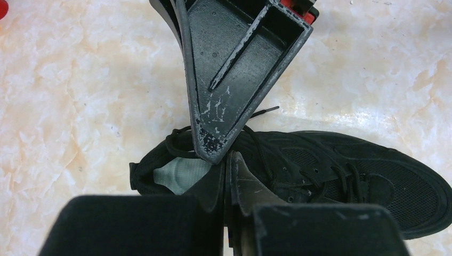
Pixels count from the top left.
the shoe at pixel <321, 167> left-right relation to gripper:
Right.
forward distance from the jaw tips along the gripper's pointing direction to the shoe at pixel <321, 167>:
1.5 cm.
